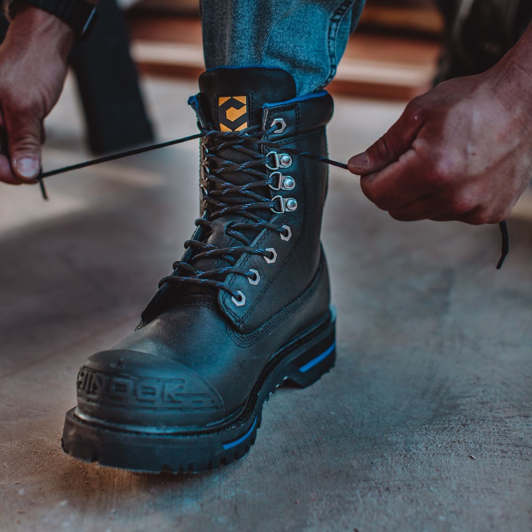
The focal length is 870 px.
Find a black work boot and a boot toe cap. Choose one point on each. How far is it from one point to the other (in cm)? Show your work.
Black work boot: pixel (222, 294), depth ≈ 68.3 cm
Boot toe cap: pixel (145, 391), depth ≈ 62.4 cm
Gap across the image ≈ 8.5 cm
Depth gap = 68.3 - 62.4 = 5.9 cm
Distance = √(gap across the image² + depth gap²) = √(8.5² + 5.9²) = 10.3 cm
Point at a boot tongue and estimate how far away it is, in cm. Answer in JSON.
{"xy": [236, 115], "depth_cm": 70.8}
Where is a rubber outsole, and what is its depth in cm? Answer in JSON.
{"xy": [210, 439], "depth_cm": 64.0}
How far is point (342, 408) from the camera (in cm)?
73.2
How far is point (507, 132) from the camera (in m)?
0.629
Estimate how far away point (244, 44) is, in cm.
72.6
